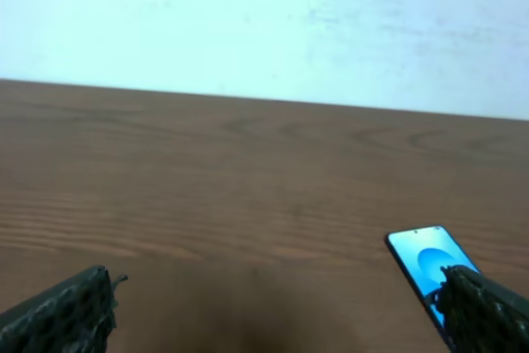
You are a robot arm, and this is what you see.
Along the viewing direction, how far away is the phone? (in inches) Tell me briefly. Depth: 13.9 inches.
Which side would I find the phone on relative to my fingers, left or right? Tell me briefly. right
